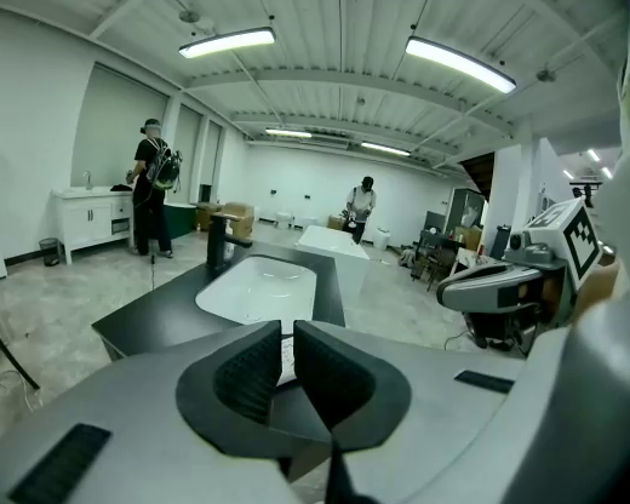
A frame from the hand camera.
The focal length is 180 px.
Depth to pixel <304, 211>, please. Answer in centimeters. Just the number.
549.3
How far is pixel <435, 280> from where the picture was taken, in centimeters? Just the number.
342.1
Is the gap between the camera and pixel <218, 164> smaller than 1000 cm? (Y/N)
Y.
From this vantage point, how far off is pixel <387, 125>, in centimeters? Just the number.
354.3
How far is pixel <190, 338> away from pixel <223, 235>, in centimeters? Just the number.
34.7
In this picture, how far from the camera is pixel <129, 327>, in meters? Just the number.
0.242
